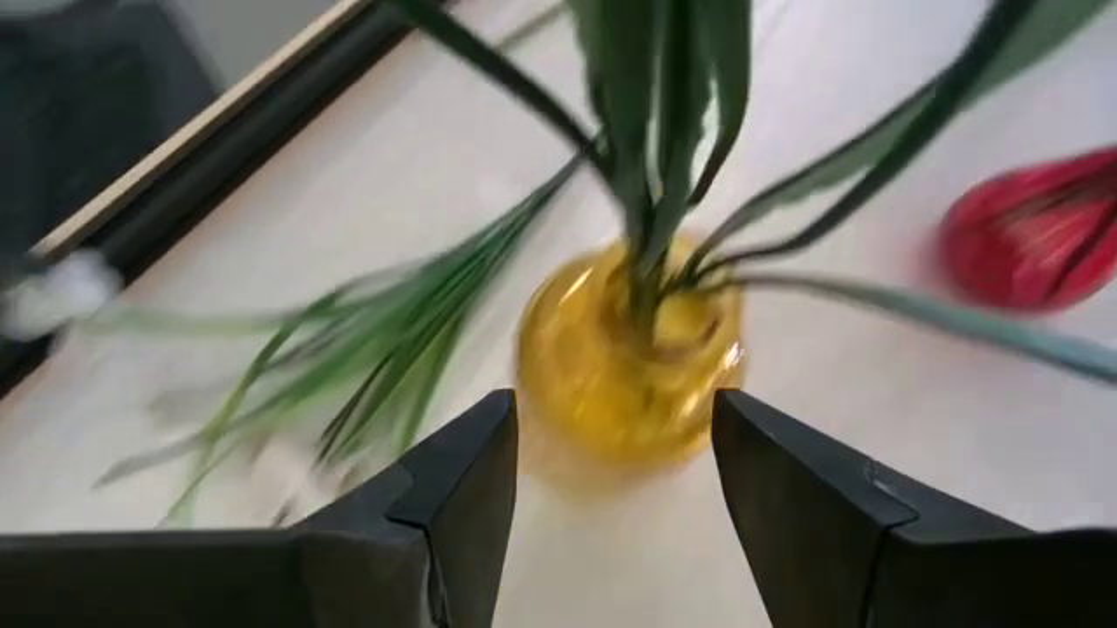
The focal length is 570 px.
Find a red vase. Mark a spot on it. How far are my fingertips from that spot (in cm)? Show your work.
Where the fingertips would meet: at (616, 418), depth ≈ 11.0 cm
Red vase: at (1021, 220), depth ≈ 24.4 cm
Forward = object depth − fingertip depth = 24.4 − 11.0 = 13.4 cm
Right of the fingertips ≈ 19.0 cm
Down from the fingertips ≈ -6.2 cm
Distance = √(forward² + right² + down²) = √(13.4² + 19.0² + (-6.2)²) = 24.1 cm
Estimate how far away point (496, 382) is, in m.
0.241
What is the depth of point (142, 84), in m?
0.583
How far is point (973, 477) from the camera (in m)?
0.243
